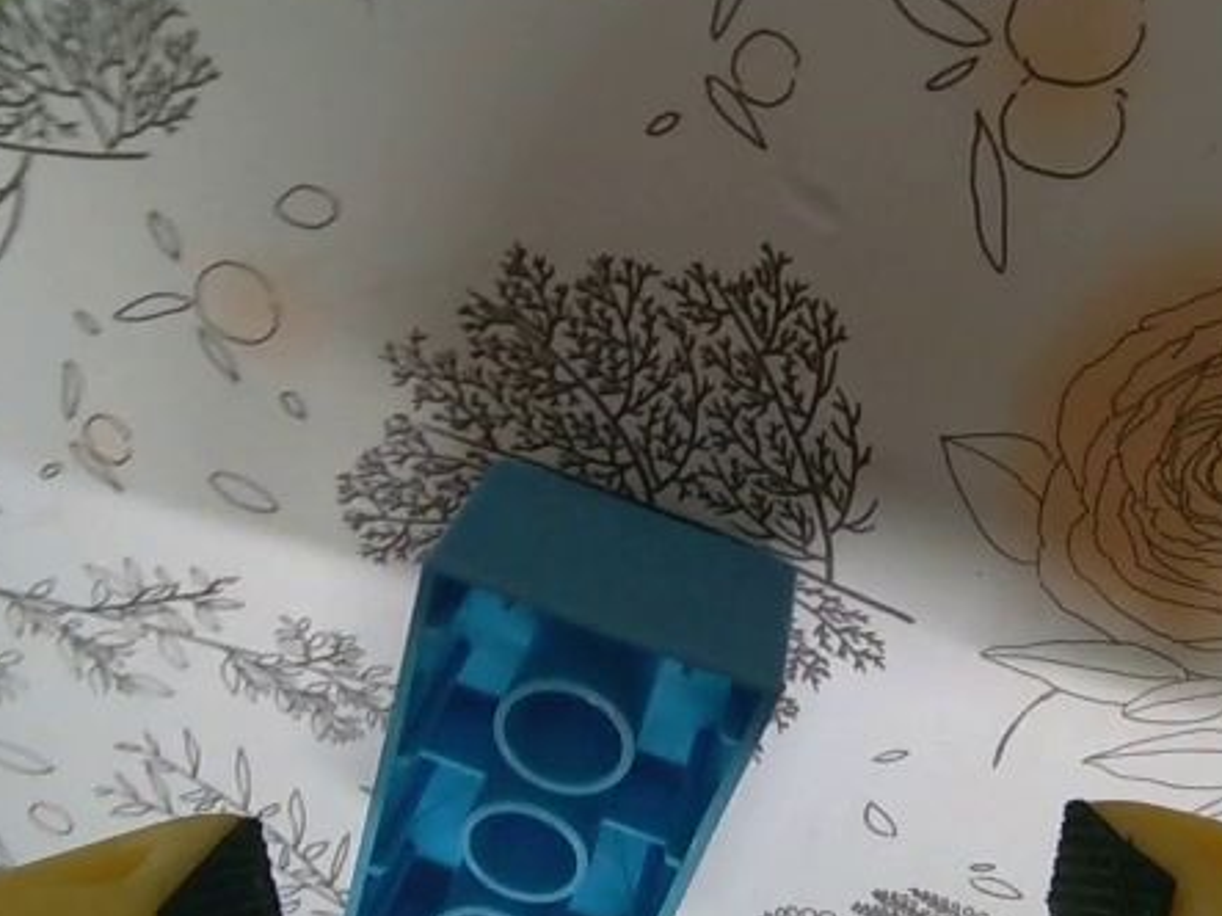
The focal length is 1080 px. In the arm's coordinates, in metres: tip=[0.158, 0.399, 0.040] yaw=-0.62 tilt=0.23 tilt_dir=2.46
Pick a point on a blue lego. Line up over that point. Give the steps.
Blue lego: at (597, 646)
Where the gripper would land: (677, 811)
Offset right in the picture ≈ -0.007 m
Offset up in the picture ≈ 0.016 m
Picture right, in the arm's axes = (cos(yaw), sin(yaw)) = (cos(-0.62), sin(-0.62)) = (0.814, -0.581)
Picture up, in the arm's axes = (-sin(yaw), cos(yaw)) = (0.581, 0.814)
Move = offset right × picture right + offset up × picture up = -0.007 × (0.814, -0.581) + 0.016 × (0.581, 0.814) = (0.004, 0.017) m
Target = tip + move = (0.158, 0.399) + (0.004, 0.017) = (0.162, 0.416) m
Distance to move = √(0.004² + 0.017²) = 0.017 m
Lined up already (within 0.02 m)? 0.017 < 0.02, so yes
